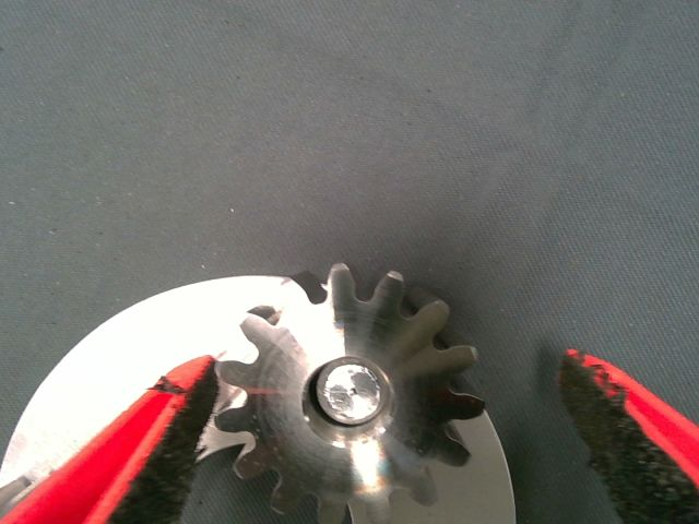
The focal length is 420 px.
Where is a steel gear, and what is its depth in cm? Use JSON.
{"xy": [351, 406], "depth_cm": 8.1}
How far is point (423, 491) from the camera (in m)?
0.08
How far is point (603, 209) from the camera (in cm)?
11.9
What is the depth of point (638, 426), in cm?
7.1
